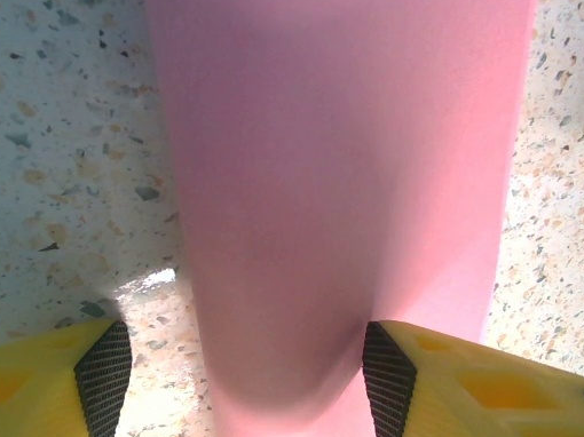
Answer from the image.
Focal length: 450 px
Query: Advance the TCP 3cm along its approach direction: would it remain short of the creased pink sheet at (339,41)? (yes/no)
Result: No
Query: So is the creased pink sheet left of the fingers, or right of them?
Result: Right
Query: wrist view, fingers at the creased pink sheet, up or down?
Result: Up
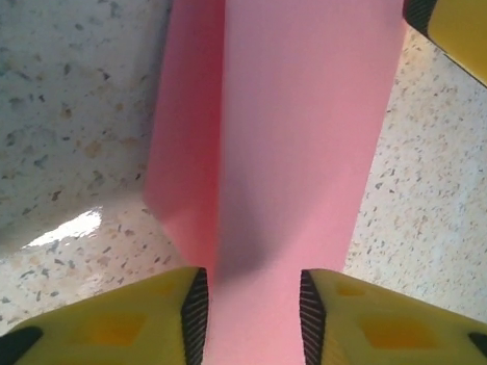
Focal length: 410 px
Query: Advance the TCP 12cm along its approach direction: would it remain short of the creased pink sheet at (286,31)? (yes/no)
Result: No
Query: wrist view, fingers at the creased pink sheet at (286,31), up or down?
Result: Up
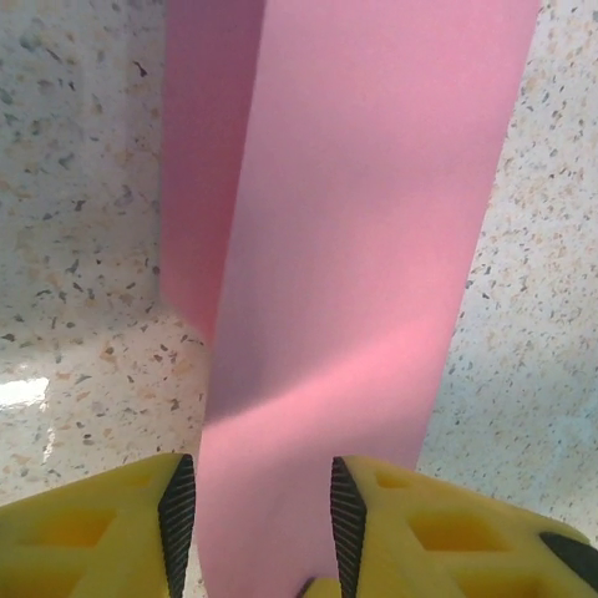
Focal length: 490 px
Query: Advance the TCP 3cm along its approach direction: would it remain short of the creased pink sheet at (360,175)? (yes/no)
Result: Yes
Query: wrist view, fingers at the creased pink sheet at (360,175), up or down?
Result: Up
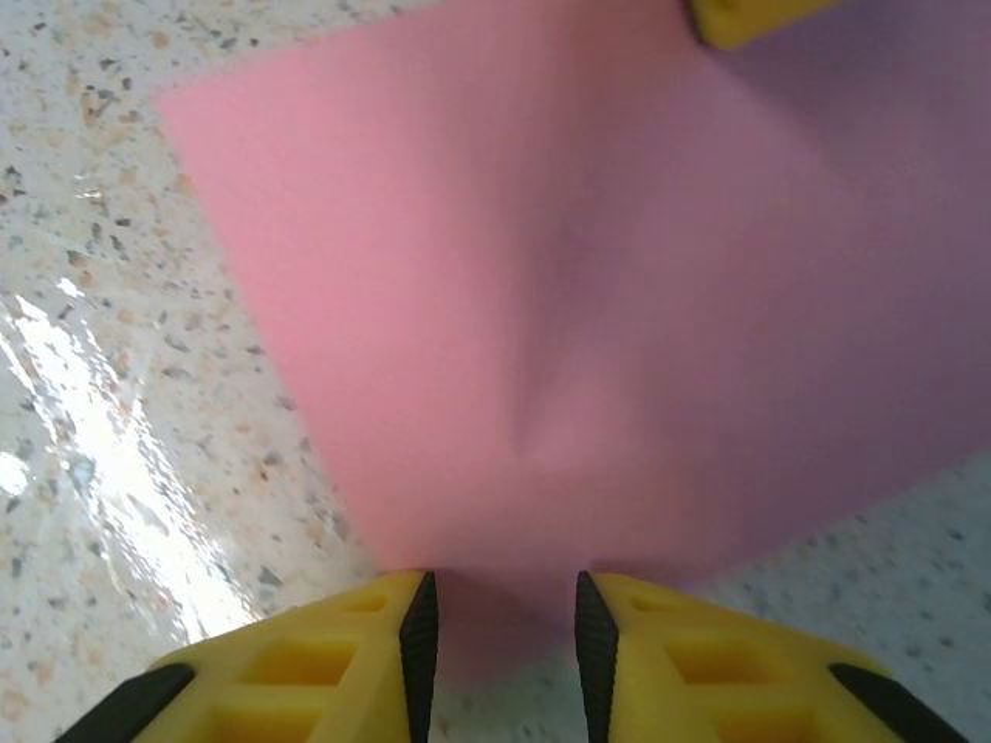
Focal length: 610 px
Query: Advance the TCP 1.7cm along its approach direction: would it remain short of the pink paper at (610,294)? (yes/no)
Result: Yes
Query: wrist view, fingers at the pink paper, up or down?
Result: Up
